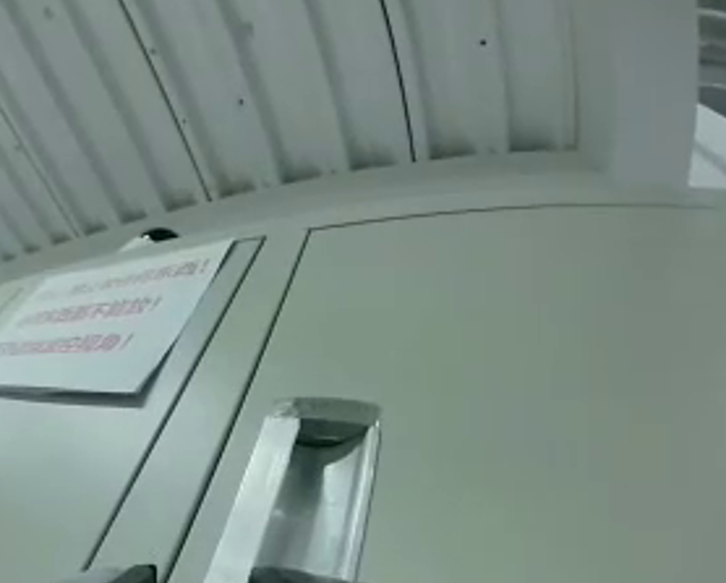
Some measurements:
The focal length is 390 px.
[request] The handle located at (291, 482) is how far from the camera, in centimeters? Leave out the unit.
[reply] 12.1
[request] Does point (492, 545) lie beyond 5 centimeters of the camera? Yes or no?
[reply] Yes
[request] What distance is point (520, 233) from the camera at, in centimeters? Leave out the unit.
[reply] 23.3
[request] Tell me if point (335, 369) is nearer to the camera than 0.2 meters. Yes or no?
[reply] Yes
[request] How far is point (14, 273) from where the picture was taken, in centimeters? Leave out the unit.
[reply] 155.7
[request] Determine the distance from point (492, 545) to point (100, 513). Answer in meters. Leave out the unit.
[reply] 0.133
